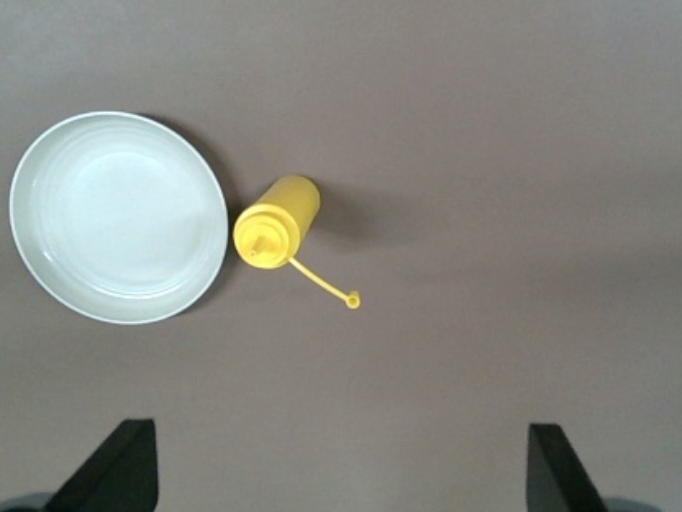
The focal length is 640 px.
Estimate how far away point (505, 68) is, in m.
0.559
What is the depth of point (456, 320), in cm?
61.3
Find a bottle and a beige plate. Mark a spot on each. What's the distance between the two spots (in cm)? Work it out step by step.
Bottle: at (277, 224), depth ≈ 43.4 cm
Beige plate: at (118, 217), depth ≈ 59.0 cm
Offset across the image ≈ 17.6 cm
Depth offset = 59.0 - 43.4 = 15.6 cm
Total distance = √(offset across the image² + depth offset²) = √(17.6² + 15.6²) = 23.5 cm
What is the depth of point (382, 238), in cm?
59.5
